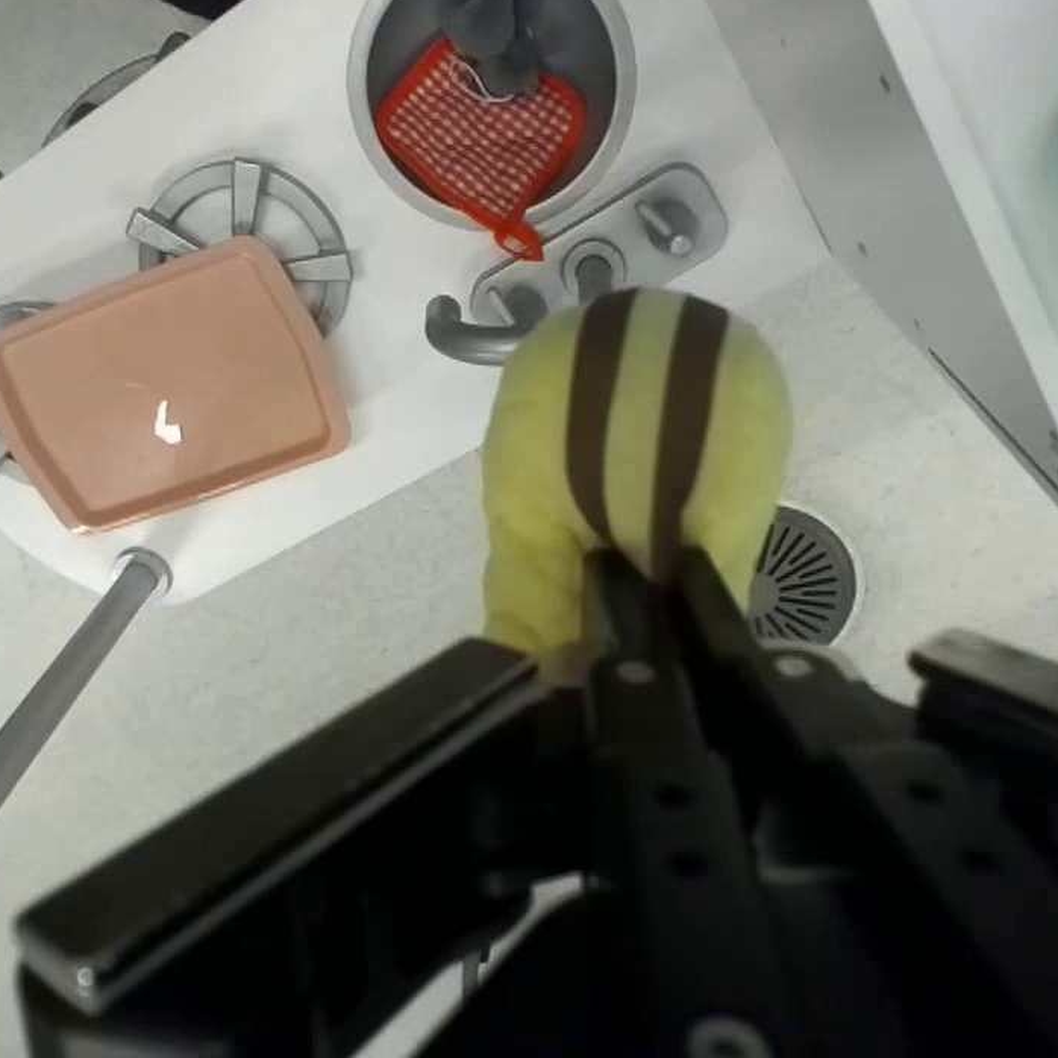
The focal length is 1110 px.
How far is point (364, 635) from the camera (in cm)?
136.8
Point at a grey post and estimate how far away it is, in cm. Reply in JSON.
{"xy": [11, 755], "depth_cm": 61.4}
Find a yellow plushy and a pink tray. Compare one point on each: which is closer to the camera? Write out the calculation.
Yellow plushy: at (532, 422), depth ≈ 17.0 cm
Pink tray: at (164, 391), depth ≈ 71.1 cm
Compare the depths: 17.0 < 71.1
Closer to the camera: yellow plushy
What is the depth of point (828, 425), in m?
1.19
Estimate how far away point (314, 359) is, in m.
0.69
